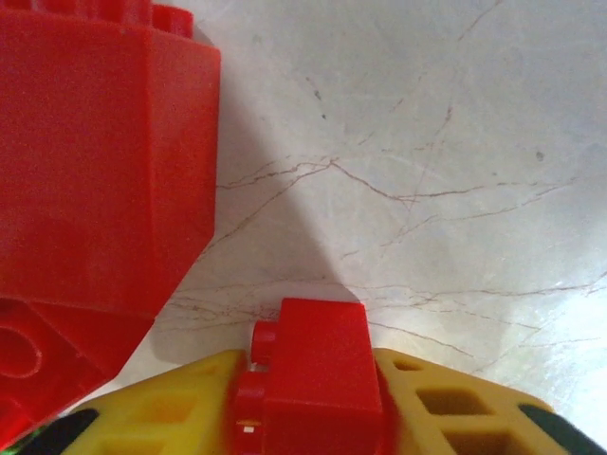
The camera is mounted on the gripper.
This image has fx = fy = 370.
Compute the norm of the vector from the small red brick at pixel (313,355) to the tabletop at pixel (455,171). Answer in cm.
Approximately 4.6 centimetres.
The small red brick at pixel (313,355): less than 15 centimetres from camera? Return a boolean.
True
At what distance from the camera does the larger red block at pixel (86,161) appear, in cm?
Approximately 4.5 centimetres.
What's the camera's distance to the tabletop at pixel (455,171), in cm?
Approximately 7.4 centimetres.
Pixel (337,32) — depth, in cm?
Approximately 6.6 centimetres.
What is the distance between the camera and pixel (75,373), in cm?
Approximately 7.2 centimetres.
Pick the nearer of pixel (521,334) and pixel (406,433).
Pixel (406,433).
